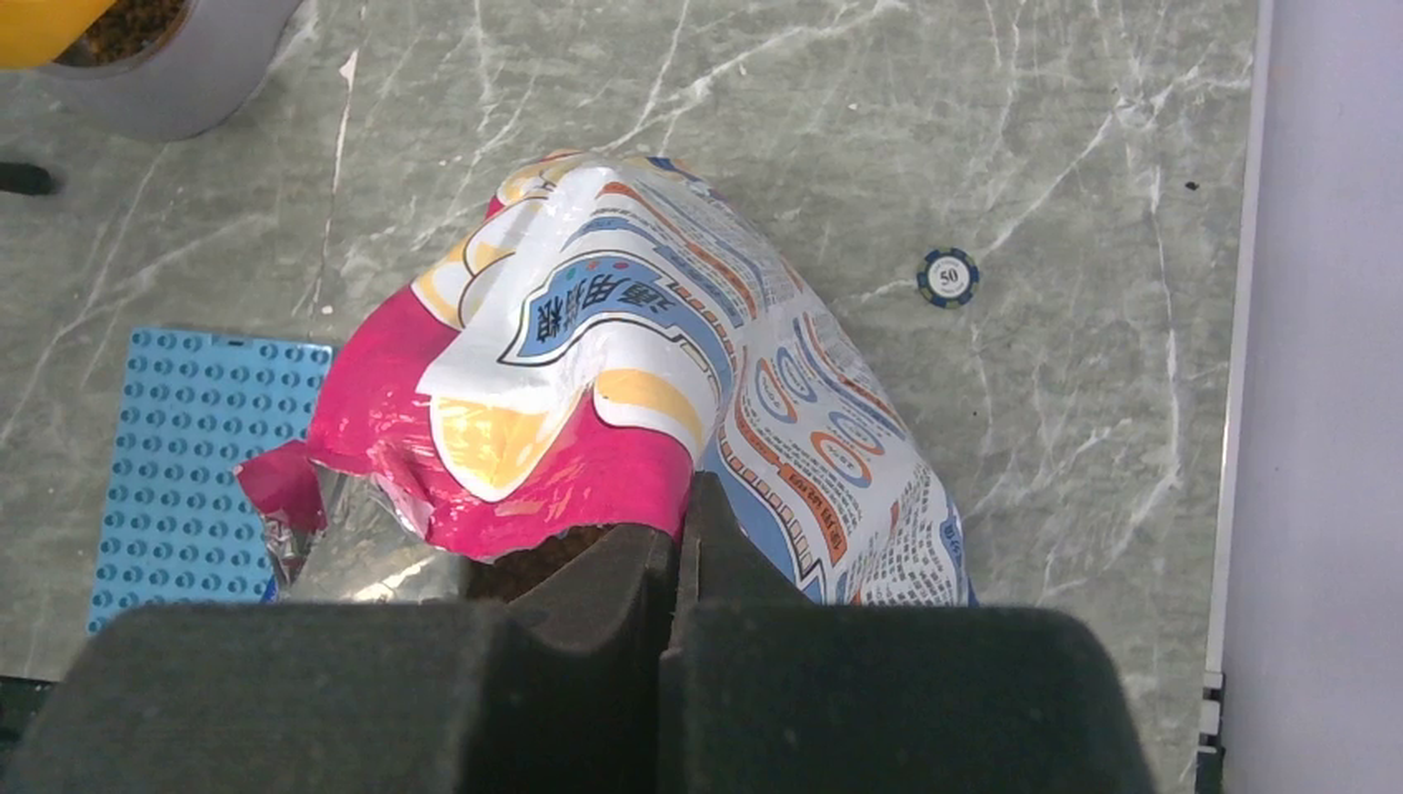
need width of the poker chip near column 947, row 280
Approximately 0.040 metres.
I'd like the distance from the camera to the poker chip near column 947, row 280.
Somewhere near 0.467 metres.
